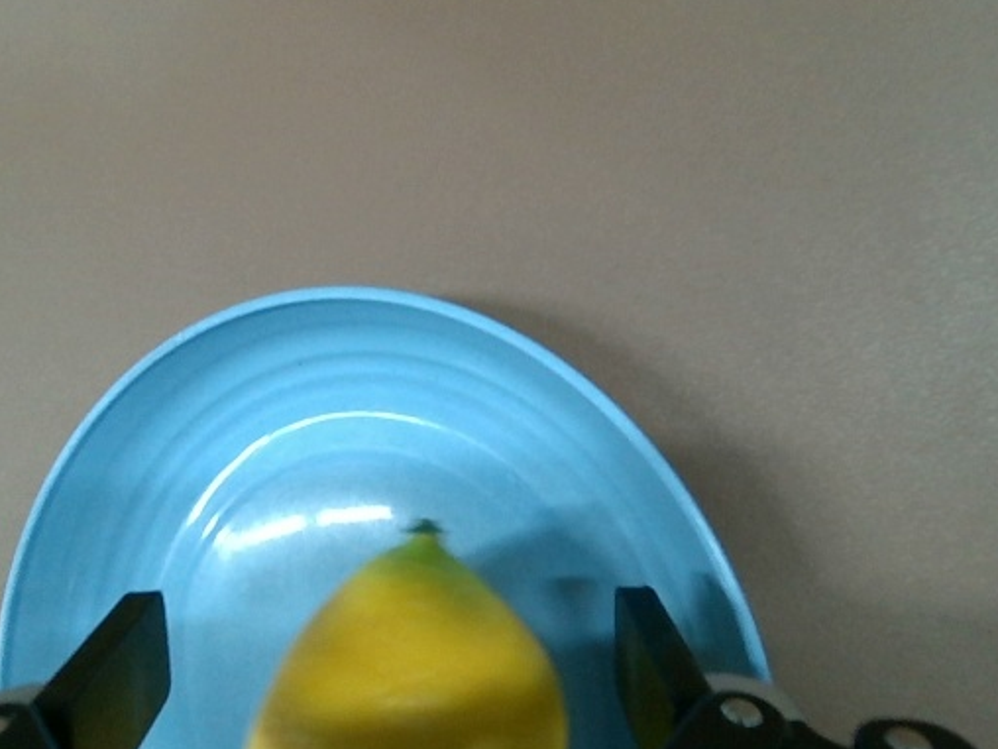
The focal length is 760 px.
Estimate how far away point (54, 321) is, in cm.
25.1
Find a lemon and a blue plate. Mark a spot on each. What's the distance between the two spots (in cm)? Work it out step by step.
Lemon: pixel (411, 694), depth ≈ 13.8 cm
Blue plate: pixel (342, 358), depth ≈ 18.6 cm
Gap in the image plane ≈ 6.2 cm
Depth gap = 18.6 - 13.8 = 4.8 cm
Total distance = √(gap in the image plane² + depth gap²) = √(6.2² + 4.8²) = 7.8 cm
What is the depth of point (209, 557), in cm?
20.0
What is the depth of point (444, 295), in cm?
19.8
